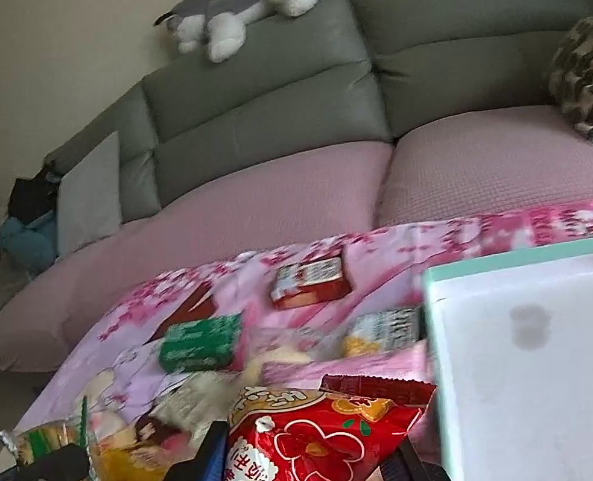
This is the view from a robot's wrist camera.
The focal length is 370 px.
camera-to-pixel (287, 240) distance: 21.0 inches
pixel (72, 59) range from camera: 56.1 inches
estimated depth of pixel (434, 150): 25.0 inches
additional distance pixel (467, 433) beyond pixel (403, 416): 3.0 inches
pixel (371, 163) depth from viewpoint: 31.5 inches
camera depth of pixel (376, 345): 9.2 inches
